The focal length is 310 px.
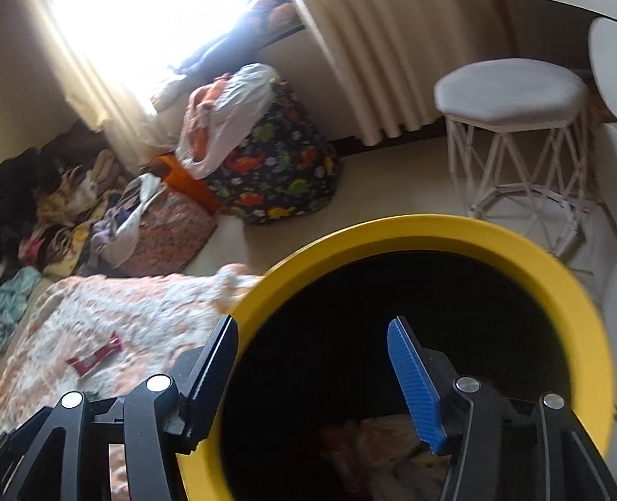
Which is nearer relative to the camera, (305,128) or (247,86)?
(247,86)

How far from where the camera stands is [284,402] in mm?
243

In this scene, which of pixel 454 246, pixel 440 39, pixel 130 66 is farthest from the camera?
pixel 130 66

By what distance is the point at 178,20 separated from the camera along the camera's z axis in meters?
1.267

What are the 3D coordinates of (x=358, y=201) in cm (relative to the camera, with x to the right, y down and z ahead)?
(19.0, -18.5, 116.5)

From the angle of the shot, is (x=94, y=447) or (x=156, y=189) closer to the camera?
(x=94, y=447)

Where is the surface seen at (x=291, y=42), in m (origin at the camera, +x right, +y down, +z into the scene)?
(-0.070, -0.837, 1.060)

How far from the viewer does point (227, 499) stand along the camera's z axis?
14.2cm

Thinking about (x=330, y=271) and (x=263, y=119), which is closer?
(x=330, y=271)

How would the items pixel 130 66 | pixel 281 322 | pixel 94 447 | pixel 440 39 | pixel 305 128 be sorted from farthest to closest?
1. pixel 130 66
2. pixel 305 128
3. pixel 440 39
4. pixel 281 322
5. pixel 94 447

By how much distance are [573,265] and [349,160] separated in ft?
3.406

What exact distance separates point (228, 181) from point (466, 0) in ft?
3.555

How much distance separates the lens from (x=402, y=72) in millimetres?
958

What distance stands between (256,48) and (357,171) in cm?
70.2

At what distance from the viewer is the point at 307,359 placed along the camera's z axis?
25.9 cm

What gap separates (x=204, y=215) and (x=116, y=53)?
3.576ft

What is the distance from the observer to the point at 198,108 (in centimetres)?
100.1

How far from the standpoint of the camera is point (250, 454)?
0.194 meters

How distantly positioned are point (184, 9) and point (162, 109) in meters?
0.594

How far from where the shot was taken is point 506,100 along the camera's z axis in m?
0.436

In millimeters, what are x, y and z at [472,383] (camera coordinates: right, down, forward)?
(45, 37, 73)

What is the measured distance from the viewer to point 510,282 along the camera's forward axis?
0.175 meters

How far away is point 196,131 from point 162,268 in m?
0.664
